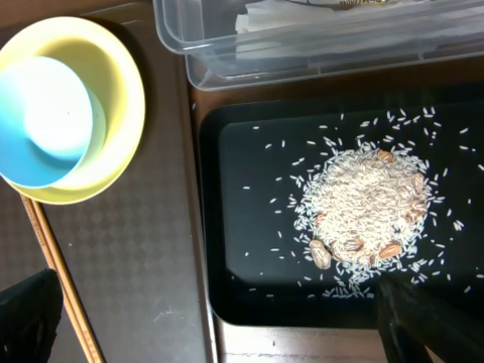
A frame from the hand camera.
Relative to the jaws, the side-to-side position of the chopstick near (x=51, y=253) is 174mm left.
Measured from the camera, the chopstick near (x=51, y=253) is 348mm away.
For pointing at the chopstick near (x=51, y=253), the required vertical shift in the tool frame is down.
